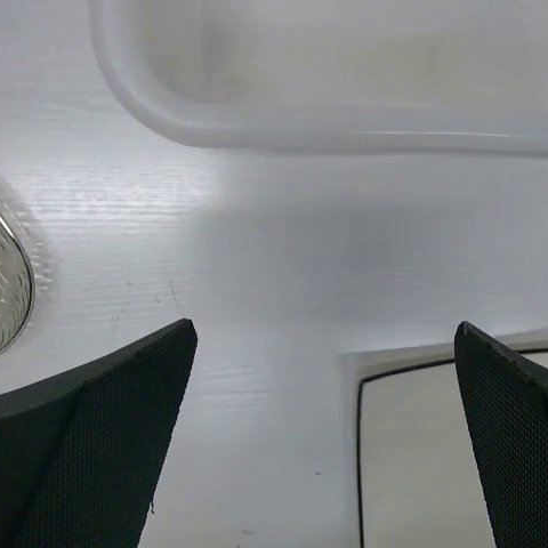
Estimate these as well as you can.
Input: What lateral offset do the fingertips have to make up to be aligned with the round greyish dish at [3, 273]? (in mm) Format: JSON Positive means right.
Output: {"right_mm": -221}
